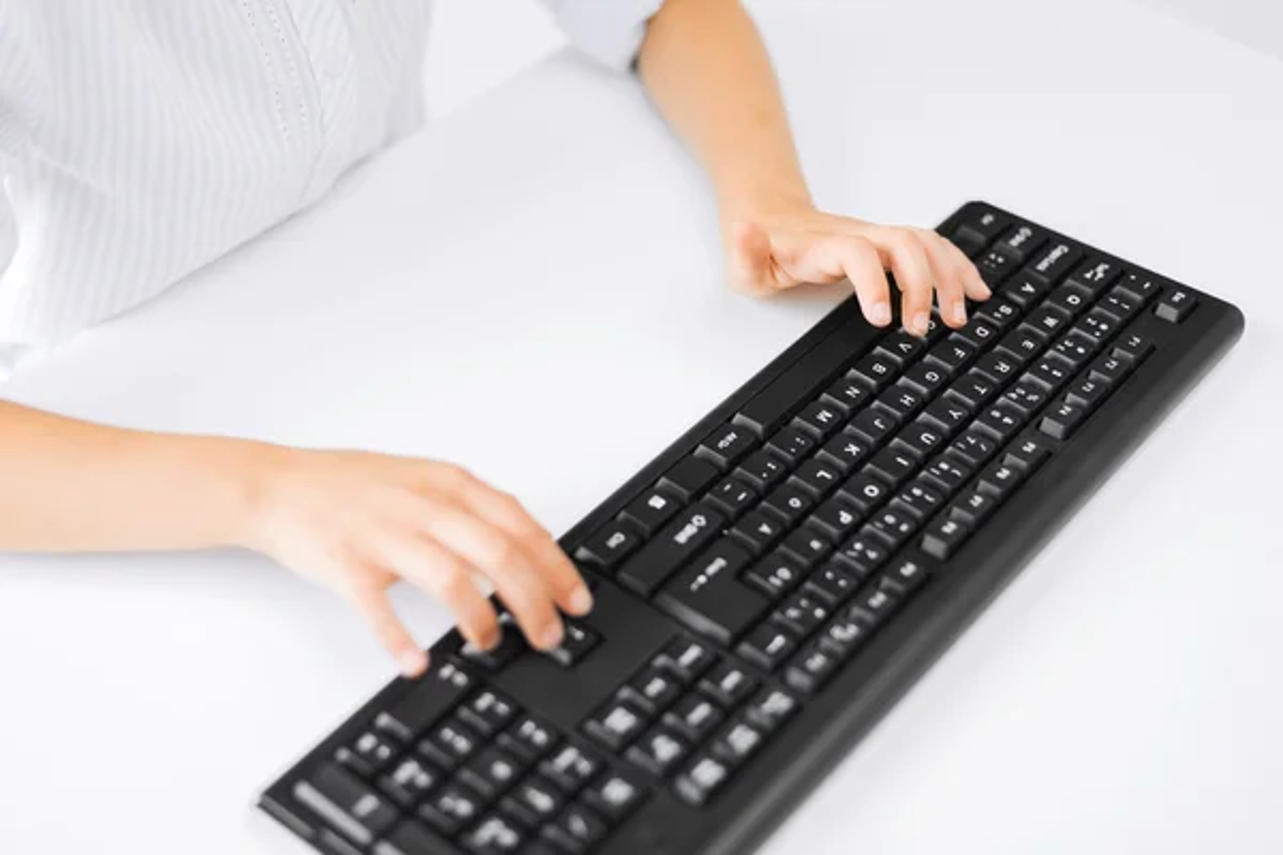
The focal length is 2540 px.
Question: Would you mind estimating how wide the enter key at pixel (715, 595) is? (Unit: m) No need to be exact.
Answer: About 0.04 metres, judging by the image.

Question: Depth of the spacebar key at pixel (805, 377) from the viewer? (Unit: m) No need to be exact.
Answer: Somewhere near 1.16 metres.

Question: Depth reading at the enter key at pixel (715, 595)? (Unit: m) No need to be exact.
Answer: It's roughly 1.05 metres from the lens.

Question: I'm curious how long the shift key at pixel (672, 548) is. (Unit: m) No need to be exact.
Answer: Around 0.05 metres, longest side.

